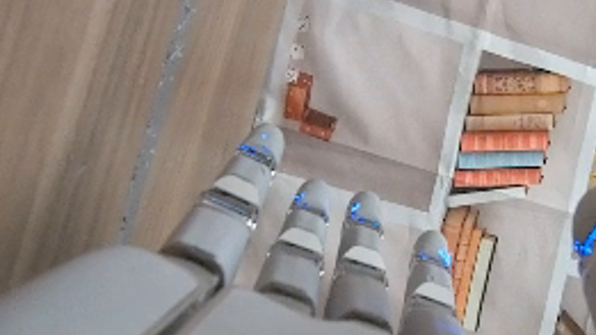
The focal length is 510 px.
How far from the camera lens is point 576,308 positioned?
532mm

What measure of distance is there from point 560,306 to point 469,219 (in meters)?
0.14

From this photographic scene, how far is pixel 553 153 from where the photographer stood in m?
0.53

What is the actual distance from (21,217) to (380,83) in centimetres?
41.0

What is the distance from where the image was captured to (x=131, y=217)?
285 mm

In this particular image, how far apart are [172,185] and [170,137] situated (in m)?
0.04

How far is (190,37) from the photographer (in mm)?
304

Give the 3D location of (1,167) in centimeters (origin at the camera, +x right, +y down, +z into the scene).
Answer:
(-8.7, 0.1, 17.4)

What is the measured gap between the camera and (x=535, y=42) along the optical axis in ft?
1.75

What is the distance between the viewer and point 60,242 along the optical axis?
0.731 feet

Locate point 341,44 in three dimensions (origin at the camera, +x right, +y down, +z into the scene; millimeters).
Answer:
(50, -120, 549)

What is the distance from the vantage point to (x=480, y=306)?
53.8 cm

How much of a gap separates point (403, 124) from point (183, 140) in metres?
0.28

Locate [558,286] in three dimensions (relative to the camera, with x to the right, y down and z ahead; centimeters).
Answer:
(29.9, 12.6, 53.2)

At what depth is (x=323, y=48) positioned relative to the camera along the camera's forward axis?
0.55 m

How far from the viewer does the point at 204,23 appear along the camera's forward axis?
31.9 cm

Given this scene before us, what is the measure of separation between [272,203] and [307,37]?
0.17 meters

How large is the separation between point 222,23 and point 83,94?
162 mm
